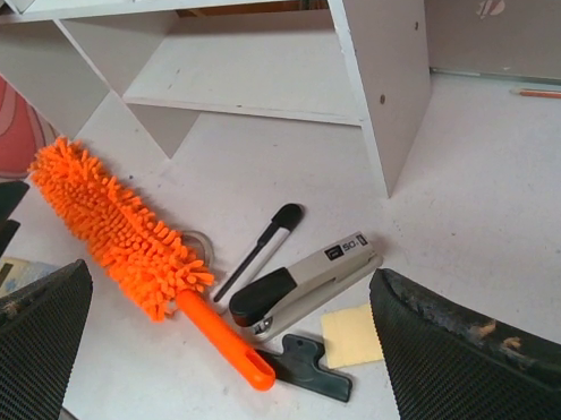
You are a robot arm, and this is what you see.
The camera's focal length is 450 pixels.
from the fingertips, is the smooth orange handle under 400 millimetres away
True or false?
True.
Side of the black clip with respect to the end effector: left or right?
Right.
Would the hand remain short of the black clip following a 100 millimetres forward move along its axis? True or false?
False.
